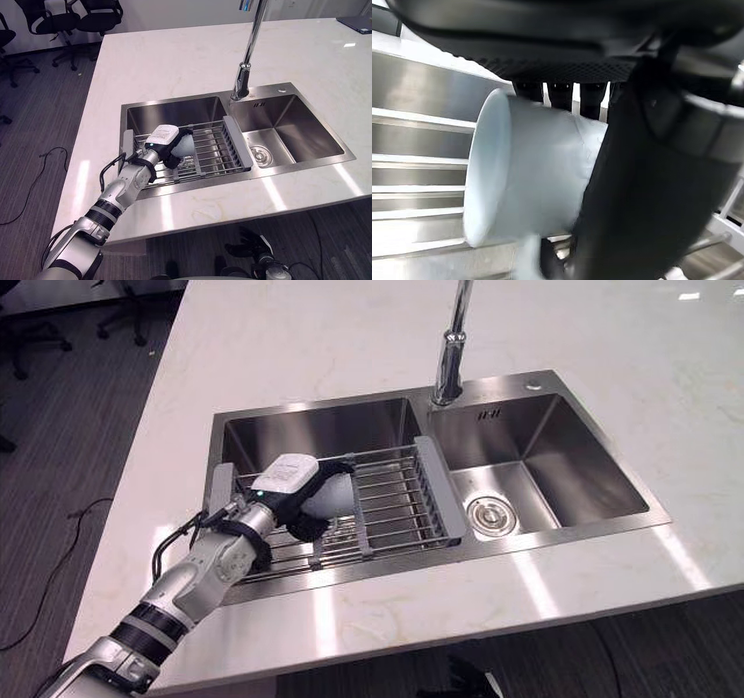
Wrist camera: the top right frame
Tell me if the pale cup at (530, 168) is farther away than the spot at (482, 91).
no
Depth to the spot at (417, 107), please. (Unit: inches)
9.2 inches
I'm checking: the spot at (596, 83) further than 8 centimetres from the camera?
yes
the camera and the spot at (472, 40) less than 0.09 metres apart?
yes
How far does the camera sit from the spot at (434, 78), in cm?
23.4 centimetres
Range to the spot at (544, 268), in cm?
7.9 centimetres
